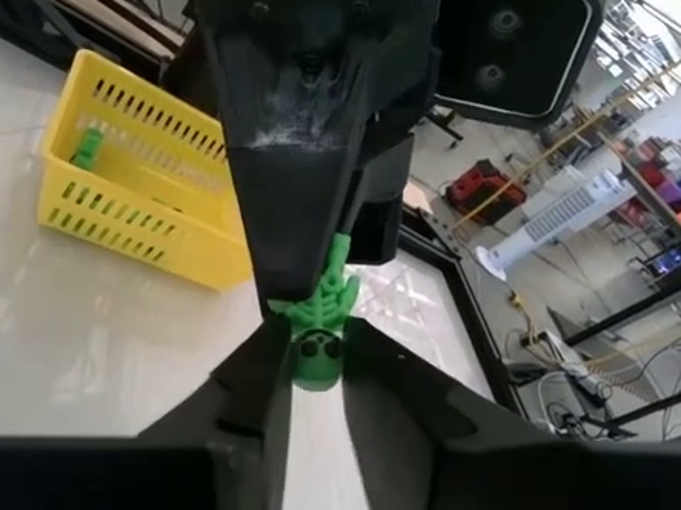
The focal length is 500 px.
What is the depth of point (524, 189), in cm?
386.1
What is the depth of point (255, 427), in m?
0.060
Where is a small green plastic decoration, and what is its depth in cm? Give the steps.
Position in the image: (318, 314)
Edges: (274, 301), (348, 317)
Size in the image = √((348 − 274)² + (317 − 301)²) = 76 px
Actual size ≈ 1.8 cm
Depth = focal length × actual size ÷ size in the image = 500 × 1.8 ÷ 76 = 11.8 cm
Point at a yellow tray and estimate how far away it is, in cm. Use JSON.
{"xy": [151, 206], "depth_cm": 27.0}
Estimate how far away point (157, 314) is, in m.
0.300
